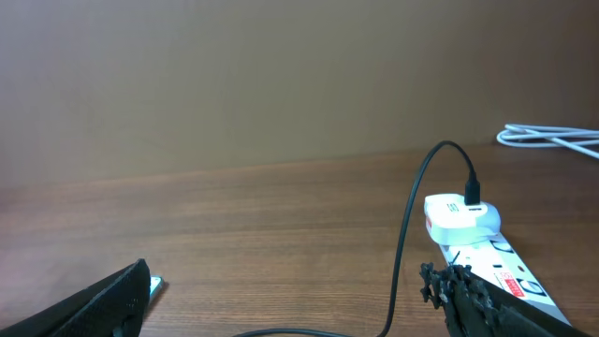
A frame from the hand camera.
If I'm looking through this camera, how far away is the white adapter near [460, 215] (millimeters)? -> Approximately 313 mm.
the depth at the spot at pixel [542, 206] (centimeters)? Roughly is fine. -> Close to 39 cm.
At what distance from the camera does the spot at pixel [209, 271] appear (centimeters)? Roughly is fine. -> Looks like 37 cm.
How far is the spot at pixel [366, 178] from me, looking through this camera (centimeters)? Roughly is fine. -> Approximately 53 cm.
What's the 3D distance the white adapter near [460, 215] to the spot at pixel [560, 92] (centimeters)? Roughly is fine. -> Looks like 42 cm.
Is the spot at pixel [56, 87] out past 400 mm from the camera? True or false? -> True.
